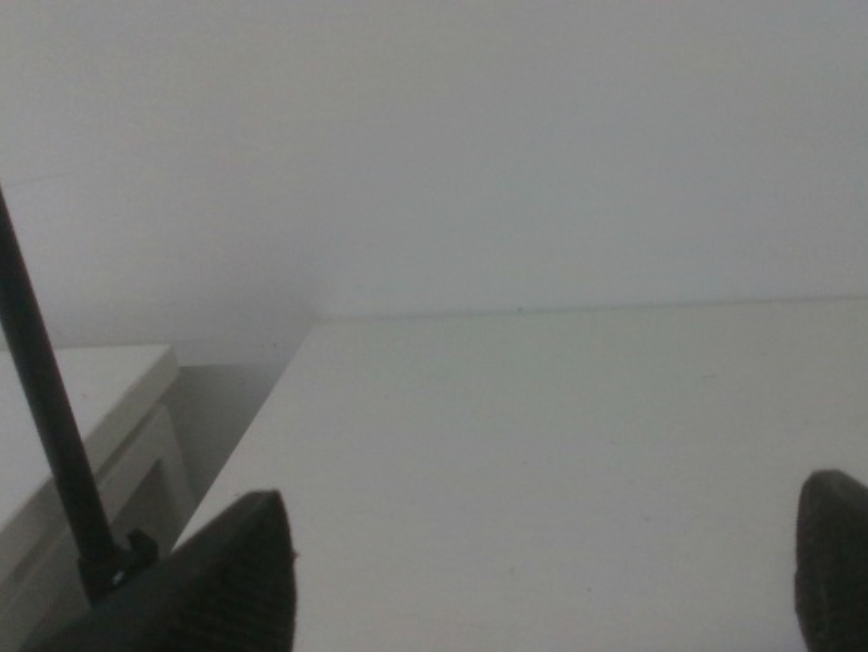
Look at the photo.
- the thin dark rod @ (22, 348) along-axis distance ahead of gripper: 298 millimeters.
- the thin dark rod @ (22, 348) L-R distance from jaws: 262 millimeters left.
